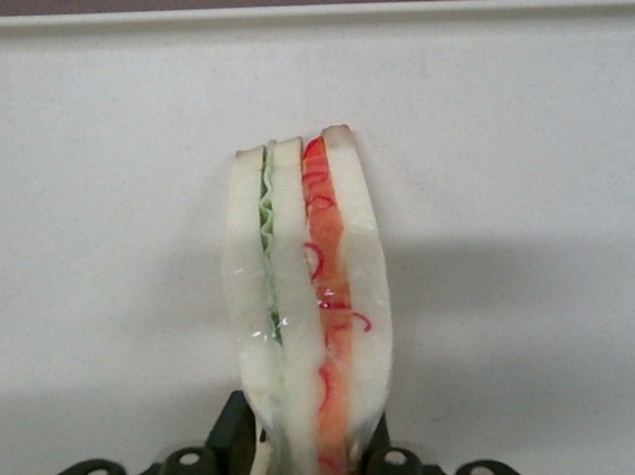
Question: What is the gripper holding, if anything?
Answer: A wrapped sandwich

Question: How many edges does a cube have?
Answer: Twelve edges

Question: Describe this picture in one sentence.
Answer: A wrapped white-bread sandwich with green and orange-red fillings is held between black gripper fingers in front of a plain pale surface.

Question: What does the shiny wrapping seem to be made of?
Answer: Clear plastic

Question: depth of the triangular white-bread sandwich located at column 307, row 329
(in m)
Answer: 0.137 m.

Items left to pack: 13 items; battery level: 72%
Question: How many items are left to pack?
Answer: There are 13 items left to pack.

